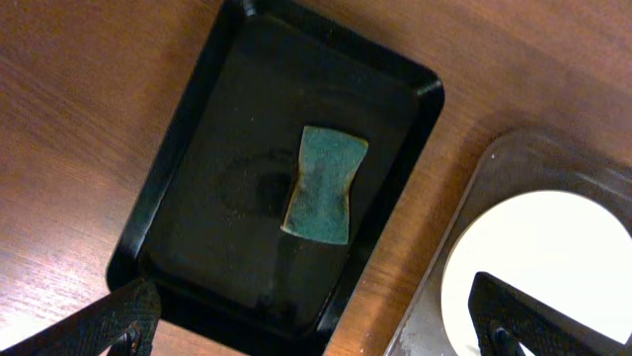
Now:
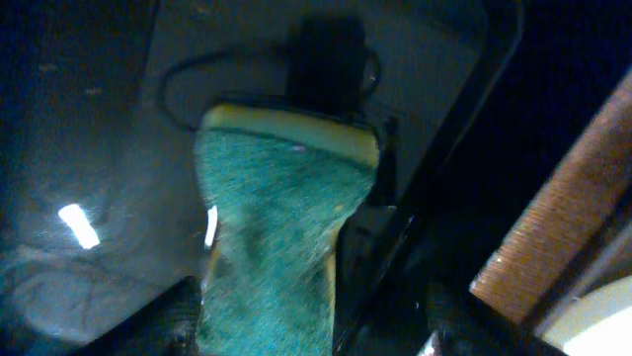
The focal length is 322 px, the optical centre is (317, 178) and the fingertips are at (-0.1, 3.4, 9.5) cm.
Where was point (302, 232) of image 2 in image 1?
[338, 174]
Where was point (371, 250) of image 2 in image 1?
[367, 203]
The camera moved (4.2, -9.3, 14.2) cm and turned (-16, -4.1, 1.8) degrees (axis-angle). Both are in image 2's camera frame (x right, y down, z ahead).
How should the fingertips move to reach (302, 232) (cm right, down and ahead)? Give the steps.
Same point in image 1: (338, 174)
Lens distortion: small
Without the rotation = (338, 174) rotated by (16, 4.1, -1.8) degrees = (361, 80)
Parallax in y = 80 - 232 = -152 px
Pixels from centre = 80 - 178 = -98 px
Depth = (focal length · move down - pixels from centre · move ahead) / parallax = (322 · (-9.3) - (-98) · 14.2) / (-152) = (-2994.6 - (-1391.6)) / (-152) = -1603 / (-152) = 10.5 cm
Right of the camera = (x - centre x) · depth / focal length = (302 - 317) · 10.5 / 322 = -0.5 cm
Down from the camera = (y - centre y) · depth / focal length = (232 - 178) · 10.5 / 322 = 1.8 cm
From the fingertips = (right, down, depth) - fingertips = (-0.5, 1.8, 10.5) - (-0.1, 3.4, 9.5) = (-0.4, -1.6, 1.0) cm
Between the fingers? no
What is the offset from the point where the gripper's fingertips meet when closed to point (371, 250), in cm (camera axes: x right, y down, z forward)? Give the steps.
Same point in image 1: (367, 203)
Lens distortion: small
Without the rotation = (367, 203) rotated by (16, 4.1, -1.8) degrees = (392, 110)
Parallax in y = 110 - 250 = -140 px
Pixels from centre = 110 - 178 = -68 px
Depth = (focal length · move down - pixels from centre · move ahead) / parallax = (322 · (-9.3) - (-68) · 14.2) / (-140) = (-2994.6 - (-965.6)) / (-140) = -2029 / (-140) = 14.5 cm
Right of the camera = (x - centre x) · depth / focal length = (371 - 317) · 14.5 / 322 = 2.4 cm
Down from the camera = (y - centre y) · depth / focal length = (250 - 178) · 14.5 / 322 = 3.2 cm
From the fingertips = (right, down, depth) - fingertips = (2.4, 3.2, 14.5) - (-0.1, 3.4, 9.5) = (2.5, -0.2, 5.0) cm
Between the fingers? no
